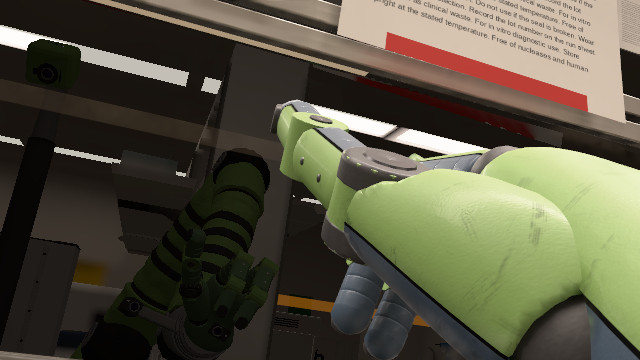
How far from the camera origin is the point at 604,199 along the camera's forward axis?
3.28 inches

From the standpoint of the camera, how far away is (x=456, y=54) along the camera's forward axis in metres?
0.381

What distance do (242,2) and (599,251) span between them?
1.075 ft

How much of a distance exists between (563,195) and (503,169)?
0.022 metres

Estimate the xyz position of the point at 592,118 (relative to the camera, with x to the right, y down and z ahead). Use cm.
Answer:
(21.5, -4.8, 43.1)

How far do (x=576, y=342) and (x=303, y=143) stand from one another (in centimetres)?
8.9

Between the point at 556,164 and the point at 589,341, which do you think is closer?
the point at 589,341

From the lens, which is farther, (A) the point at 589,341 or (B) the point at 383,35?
(B) the point at 383,35

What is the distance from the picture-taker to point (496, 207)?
89 mm

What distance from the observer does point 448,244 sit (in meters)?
0.089

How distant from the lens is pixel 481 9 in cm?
40.0

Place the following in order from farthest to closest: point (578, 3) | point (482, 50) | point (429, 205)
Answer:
1. point (578, 3)
2. point (482, 50)
3. point (429, 205)

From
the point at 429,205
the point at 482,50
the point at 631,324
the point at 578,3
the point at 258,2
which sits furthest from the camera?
the point at 578,3

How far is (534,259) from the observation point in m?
0.080

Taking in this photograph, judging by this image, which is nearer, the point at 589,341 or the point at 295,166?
the point at 589,341

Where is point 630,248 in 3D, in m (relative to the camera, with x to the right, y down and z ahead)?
(0.040, 0.009, 0.071)

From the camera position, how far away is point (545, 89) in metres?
0.396

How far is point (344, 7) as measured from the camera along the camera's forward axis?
0.363 m

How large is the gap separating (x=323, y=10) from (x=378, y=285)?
0.794ft

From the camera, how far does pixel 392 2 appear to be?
1.236 feet

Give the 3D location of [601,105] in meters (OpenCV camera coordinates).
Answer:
(0.210, -0.055, 0.408)

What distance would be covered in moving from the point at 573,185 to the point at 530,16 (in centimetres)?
36.5

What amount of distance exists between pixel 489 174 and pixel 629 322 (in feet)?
0.178
